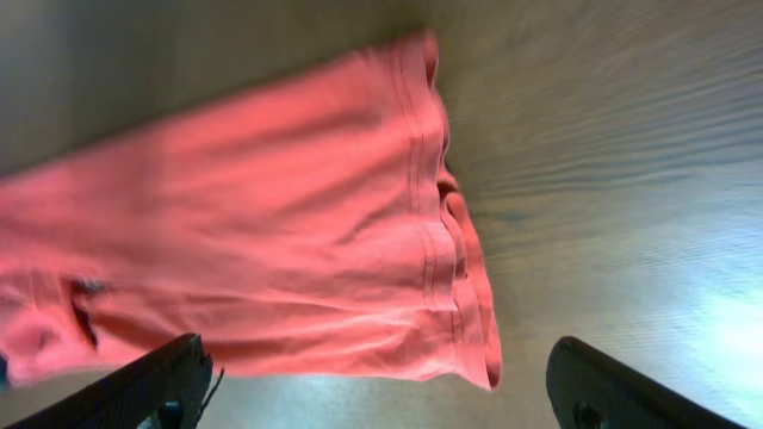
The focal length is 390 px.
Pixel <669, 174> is 0.0 in above the table.
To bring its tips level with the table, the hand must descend 5.7 in.
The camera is 8.5 in above the table.
